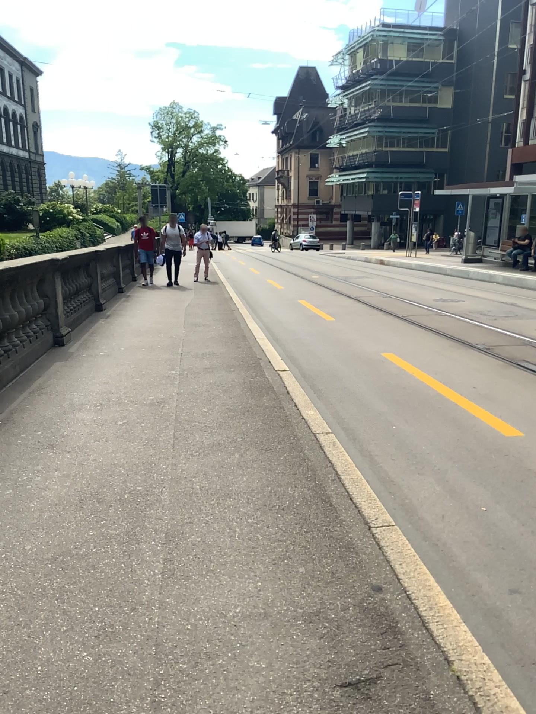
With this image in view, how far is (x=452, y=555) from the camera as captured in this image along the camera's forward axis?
2879 mm

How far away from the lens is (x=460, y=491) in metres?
3.60

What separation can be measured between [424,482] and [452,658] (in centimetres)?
173

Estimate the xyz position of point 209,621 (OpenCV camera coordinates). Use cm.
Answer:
(-21, 102, 221)

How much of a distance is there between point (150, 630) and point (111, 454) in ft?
5.97

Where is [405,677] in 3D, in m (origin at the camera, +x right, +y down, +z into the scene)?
(0.45, 1.08, 1.94)

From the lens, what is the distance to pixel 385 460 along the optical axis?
161 inches

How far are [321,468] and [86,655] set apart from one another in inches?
76.5

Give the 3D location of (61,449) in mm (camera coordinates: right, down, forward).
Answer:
(-1373, 668, 3953)

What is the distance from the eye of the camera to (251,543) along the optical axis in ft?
9.08

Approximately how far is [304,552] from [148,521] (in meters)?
0.81

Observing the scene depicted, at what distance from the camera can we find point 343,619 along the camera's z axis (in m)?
2.23

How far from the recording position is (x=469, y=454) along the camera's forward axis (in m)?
4.22

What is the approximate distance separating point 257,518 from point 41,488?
1.25 meters

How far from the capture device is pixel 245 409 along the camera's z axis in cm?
484

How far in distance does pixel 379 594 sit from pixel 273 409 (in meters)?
2.56

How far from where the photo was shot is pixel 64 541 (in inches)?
109

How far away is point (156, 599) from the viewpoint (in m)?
2.33
